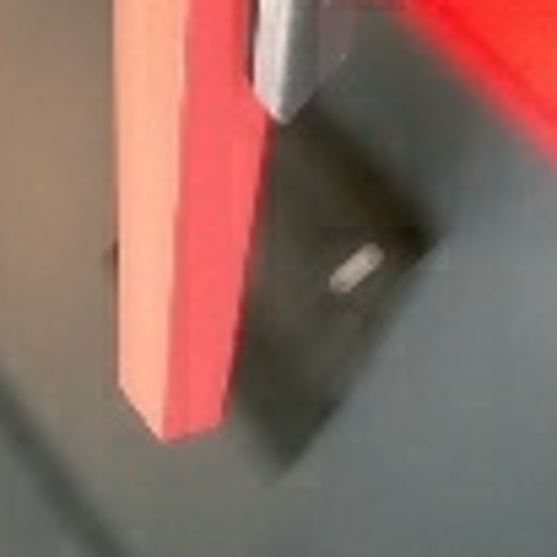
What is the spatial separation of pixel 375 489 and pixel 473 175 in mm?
123

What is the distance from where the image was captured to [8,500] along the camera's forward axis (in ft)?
1.579

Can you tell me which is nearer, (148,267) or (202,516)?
(148,267)

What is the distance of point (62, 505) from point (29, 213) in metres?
0.128

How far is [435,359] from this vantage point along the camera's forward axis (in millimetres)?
410

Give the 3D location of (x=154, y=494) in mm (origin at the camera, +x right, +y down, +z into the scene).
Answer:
(-69, 88, 473)

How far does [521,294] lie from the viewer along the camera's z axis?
393 millimetres

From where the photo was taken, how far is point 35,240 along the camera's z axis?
0.487 meters

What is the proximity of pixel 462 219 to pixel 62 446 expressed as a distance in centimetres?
24.8

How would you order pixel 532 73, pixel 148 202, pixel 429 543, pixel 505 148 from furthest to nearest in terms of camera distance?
1. pixel 429 543
2. pixel 505 148
3. pixel 532 73
4. pixel 148 202

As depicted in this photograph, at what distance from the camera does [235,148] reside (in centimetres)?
15.9

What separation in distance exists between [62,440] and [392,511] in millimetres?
192

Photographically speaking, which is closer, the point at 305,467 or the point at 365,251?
the point at 365,251

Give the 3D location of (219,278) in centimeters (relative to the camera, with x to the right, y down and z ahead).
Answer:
(-1.3, 0.0, 18.9)

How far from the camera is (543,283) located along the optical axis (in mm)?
389

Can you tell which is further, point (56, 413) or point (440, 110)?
point (56, 413)

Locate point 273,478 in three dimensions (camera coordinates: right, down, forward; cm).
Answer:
(-0.4, 7.5, 44.6)

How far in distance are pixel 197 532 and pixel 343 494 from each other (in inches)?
3.33

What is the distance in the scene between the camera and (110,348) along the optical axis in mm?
473

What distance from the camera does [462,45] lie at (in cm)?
34.2

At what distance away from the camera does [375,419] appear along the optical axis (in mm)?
423

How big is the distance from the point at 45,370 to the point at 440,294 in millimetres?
231

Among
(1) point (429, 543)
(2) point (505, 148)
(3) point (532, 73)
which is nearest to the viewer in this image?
(3) point (532, 73)
